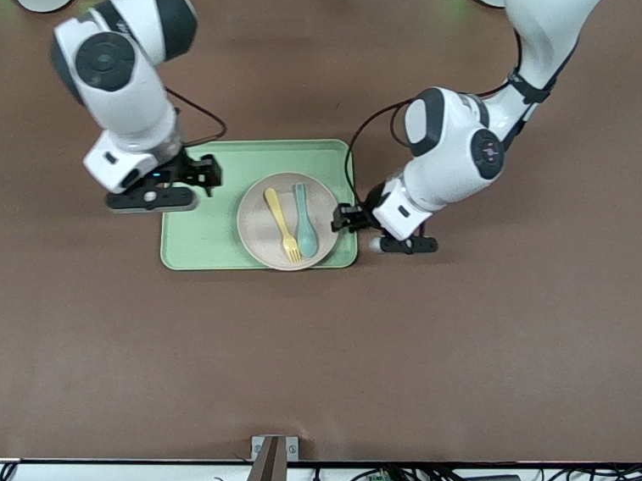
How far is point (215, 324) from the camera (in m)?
1.047
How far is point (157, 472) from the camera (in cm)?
96.7
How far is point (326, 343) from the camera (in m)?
1.030
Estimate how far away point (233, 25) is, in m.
1.273
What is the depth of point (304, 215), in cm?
109.7
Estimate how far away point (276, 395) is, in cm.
100.0
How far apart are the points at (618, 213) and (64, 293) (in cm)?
109.7
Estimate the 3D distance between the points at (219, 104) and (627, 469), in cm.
101.1
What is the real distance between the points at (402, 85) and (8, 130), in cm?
85.8
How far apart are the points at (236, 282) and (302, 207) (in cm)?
19.6
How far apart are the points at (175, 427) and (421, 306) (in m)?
0.496
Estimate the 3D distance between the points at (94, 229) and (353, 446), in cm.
63.3
